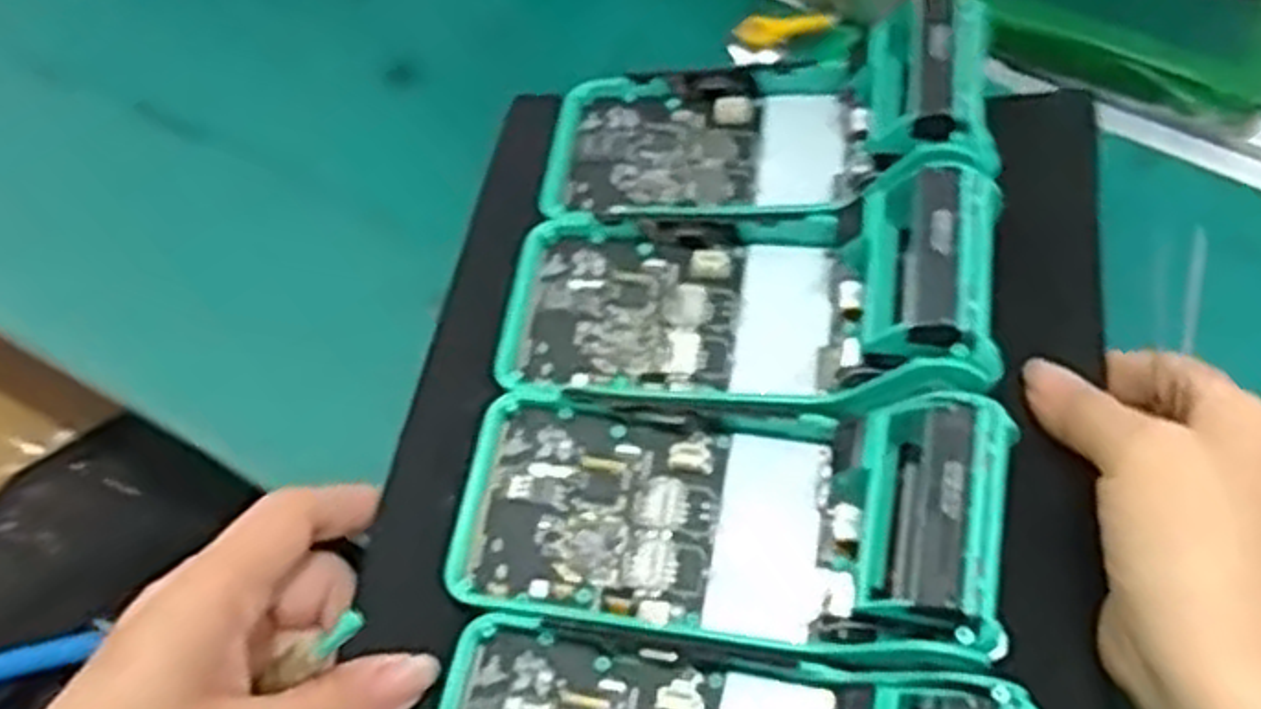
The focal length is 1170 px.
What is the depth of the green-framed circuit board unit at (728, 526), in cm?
37.0
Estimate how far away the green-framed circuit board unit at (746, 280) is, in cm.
40.3
